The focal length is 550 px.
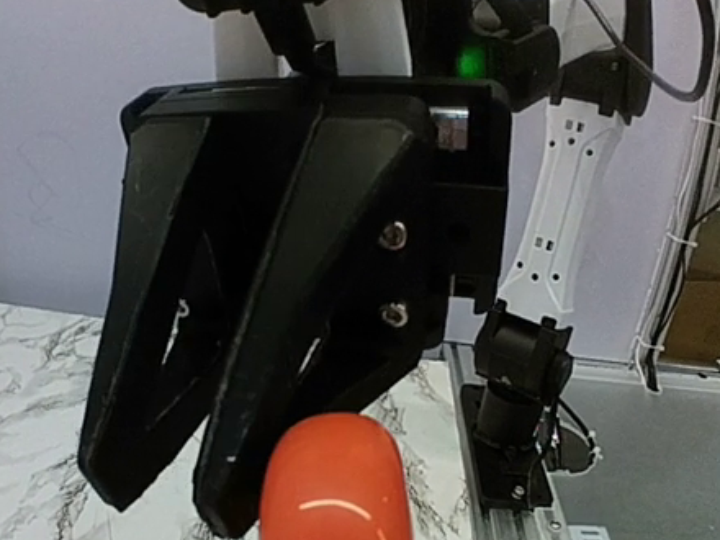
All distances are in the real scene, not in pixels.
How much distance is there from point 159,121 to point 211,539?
0.354 meters

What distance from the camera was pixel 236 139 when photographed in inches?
4.75

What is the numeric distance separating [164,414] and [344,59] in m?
0.092

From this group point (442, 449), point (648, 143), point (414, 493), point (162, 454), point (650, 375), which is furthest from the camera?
point (650, 375)

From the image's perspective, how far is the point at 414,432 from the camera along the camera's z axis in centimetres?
53.4

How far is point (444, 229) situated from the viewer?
13.4 cm

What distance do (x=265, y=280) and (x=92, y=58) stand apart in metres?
0.702

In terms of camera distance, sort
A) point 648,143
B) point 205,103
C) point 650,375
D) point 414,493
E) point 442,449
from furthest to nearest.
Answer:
point 650,375
point 648,143
point 442,449
point 414,493
point 205,103

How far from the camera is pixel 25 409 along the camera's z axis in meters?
0.479

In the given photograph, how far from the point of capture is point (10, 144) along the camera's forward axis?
681mm

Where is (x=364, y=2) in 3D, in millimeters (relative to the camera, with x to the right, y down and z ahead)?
(1, -63, 119)

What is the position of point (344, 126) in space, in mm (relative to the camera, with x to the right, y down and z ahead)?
(-3, -27, 104)

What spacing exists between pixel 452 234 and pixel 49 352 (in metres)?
0.611

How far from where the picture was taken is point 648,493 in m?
0.468

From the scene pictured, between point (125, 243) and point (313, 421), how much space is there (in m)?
0.051

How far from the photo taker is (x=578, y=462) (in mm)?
509

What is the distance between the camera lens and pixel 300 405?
0.348 ft

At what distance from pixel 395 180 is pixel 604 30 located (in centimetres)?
32.6

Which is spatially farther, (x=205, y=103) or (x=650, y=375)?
(x=650, y=375)

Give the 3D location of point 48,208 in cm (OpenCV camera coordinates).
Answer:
(-44.8, -9.5, 70.9)

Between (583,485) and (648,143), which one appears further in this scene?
(648,143)

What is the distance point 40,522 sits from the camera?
351 mm

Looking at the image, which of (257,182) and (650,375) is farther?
(650,375)
